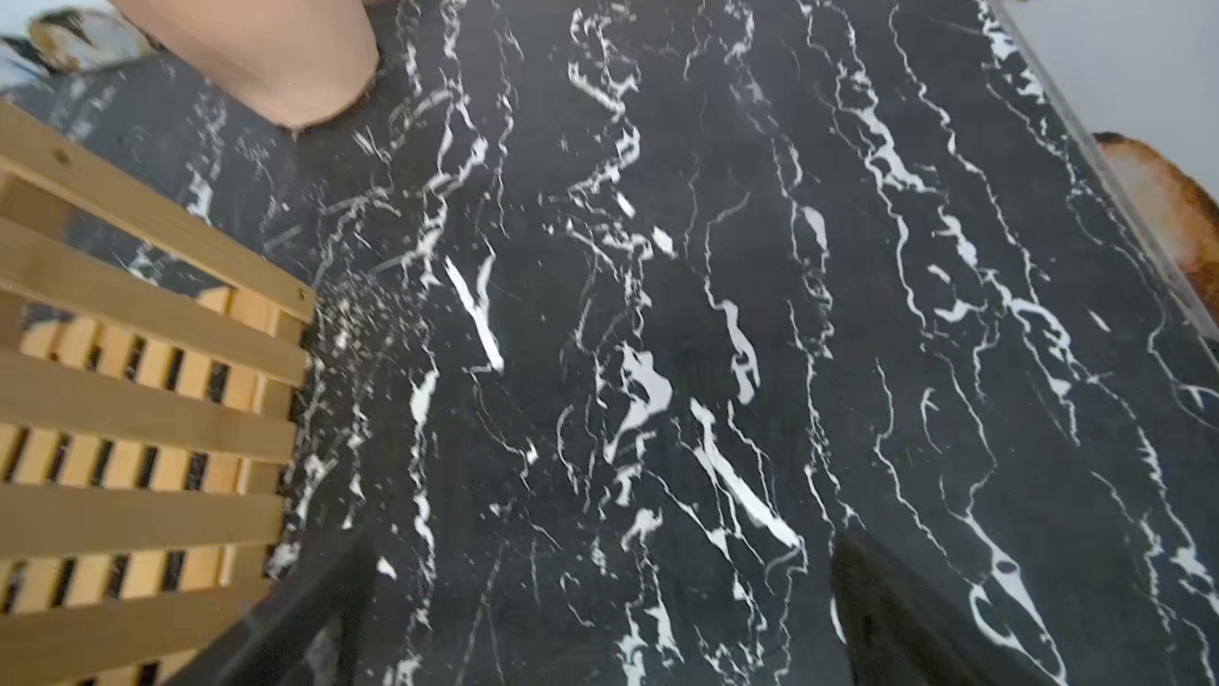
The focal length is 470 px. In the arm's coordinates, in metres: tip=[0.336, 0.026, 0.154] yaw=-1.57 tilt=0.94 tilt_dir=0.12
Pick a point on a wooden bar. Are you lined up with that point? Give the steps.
Wooden bar: pixel (83, 293)
Spot straight below the gripper: (654, 545)
Gap right in the image ≈ -0.208 m
Gap up in the image ≈ 0.078 m
Image right, in the arm's axes = (cos(yaw), sin(yaw)) = (cos(-1.57), sin(-1.57)) = (0.001, -1.000)
Image up, in the arm's axes = (-sin(yaw), cos(yaw)) = (1.000, 0.001)
Move = gap right · image right + gap up · image up = -0.208 · (0.001, -1.000) + 0.078 · (1.000, 0.001) = (0.078, 0.208) m
Target = tip + move = (0.336, 0.026) + (0.078, 0.208) = (0.414, 0.234) m
Length of the move = √(0.078² + 0.208²) = 0.222 m
Lined up (within 0.02 m)? 0.222 ≥ 0.02, so no
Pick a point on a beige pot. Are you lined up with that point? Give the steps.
Beige pot: pixel (255, 12)
Spot straight below the gripper: (654, 545)
Gap right in the image ≈ -0.221 m
Gap up in the image ≈ 0.262 m
Image right, in the arm's axes = (cos(yaw), sin(yaw)) = (cos(-1.57), sin(-1.57)) = (0.001, -1.000)
Image up, in the arm's axes = (-sin(yaw), cos(yaw)) = (1.000, 0.001)
Move = gap right · image right + gap up · image up = -0.221 · (0.001, -1.000) + 0.262 · (1.000, 0.001) = (0.262, 0.221) m
Target = tip + move = (0.336, 0.026) + (0.262, 0.221) = (0.598, 0.247) m
Length of the move = √(0.262² + 0.221²) = 0.343 m
Lined up (within 0.02 m)? 0.343 ≥ 0.02, so no
